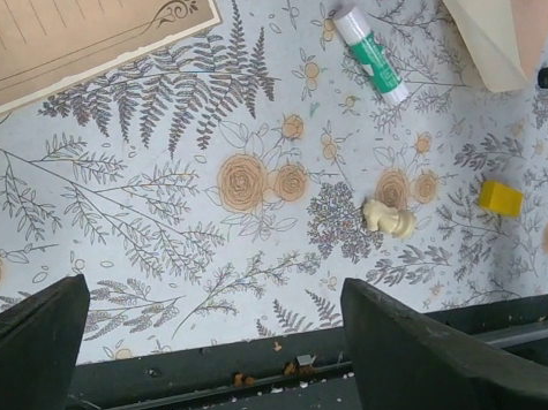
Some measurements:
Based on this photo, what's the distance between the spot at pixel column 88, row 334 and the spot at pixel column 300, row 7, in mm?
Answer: 262
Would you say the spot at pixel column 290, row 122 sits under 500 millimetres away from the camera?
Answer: yes
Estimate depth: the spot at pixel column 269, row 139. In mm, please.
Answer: 352
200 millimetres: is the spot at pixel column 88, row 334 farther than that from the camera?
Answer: yes
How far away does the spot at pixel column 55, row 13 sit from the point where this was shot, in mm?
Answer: 263
